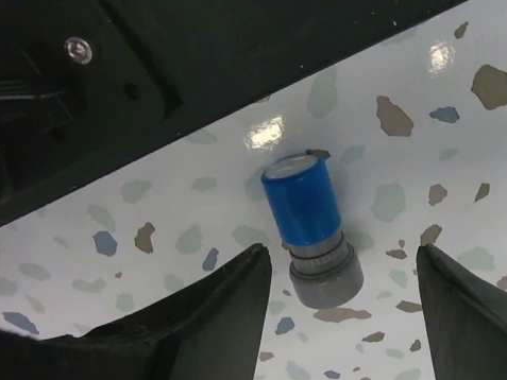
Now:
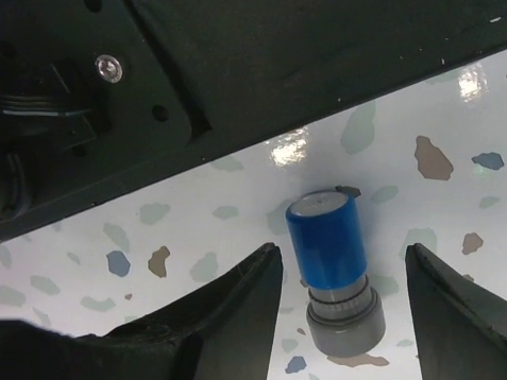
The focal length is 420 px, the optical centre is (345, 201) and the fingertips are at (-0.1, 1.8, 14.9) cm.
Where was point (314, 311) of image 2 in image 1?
[295, 269]
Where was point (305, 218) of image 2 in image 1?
[279, 180]
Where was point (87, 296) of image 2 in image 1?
[78, 278]
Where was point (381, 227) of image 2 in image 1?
[352, 186]
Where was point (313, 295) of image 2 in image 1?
[293, 253]
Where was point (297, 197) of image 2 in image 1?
[270, 164]
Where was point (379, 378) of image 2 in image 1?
[364, 330]
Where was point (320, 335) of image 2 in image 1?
[304, 292]
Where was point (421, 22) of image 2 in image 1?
out of view
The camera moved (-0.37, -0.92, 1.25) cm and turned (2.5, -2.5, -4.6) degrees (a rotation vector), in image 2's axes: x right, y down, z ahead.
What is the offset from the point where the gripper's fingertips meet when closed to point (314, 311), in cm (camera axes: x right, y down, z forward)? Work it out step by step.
In image 1: (295, 269)
Lens distortion: small
With the camera's turn undone = (295, 269) rotated by (-2.5, 2.5, 4.6) degrees = (307, 284)
Disparity in y = 284 - 311 = -27 px
Pixels from centre = 284 - 201 = 83 px
Depth = (focal length × move down - pixels from centre × move ahead) / disparity = (420 × (-0.92) - 83 × 1.25) / (-27) = (-386.4 - 103.75) / (-27) = -490.15 / (-27) = 18.2 cm
Right of the camera = (x - centre x) × depth / focal length = (314 - 345) × 18.2 / 420 = -1.3 cm
Down from the camera = (y - centre y) × depth / focal length = (311 - 201) × 18.2 / 420 = 4.8 cm
From the fingertips = (right, down, depth) - fingertips = (-1.3, 4.8, 18.2) - (-0.1, 1.8, 14.9) = (-1.2, 3.0, 3.3) cm
Between the fingers? no
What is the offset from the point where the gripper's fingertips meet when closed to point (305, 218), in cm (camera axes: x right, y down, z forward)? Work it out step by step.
In image 1: (279, 180)
Lens distortion: small
With the camera's turn undone = (279, 180) rotated by (-2.5, 2.5, 4.6) degrees = (299, 194)
Disparity in y = 194 - 218 = -24 px
Pixels from centre = 194 - 201 = -7 px
Depth = (focal length × move down - pixels from centre × move ahead) / disparity = (420 × (-0.92) - (-7) × 1.25) / (-24) = (-386.4 - (-8.75)) / (-24) = -377.65 / (-24) = 15.7 cm
Right of the camera = (x - centre x) × depth / focal length = (305 - 345) × 15.7 / 420 = -1.5 cm
Down from the camera = (y - centre y) × depth / focal length = (218 - 201) × 15.7 / 420 = 0.6 cm
From the fingertips = (right, down, depth) - fingertips = (-1.5, 0.6, 15.7) - (-0.1, 1.8, 14.9) = (-1.4, -1.2, 0.8) cm
Between the fingers? maybe
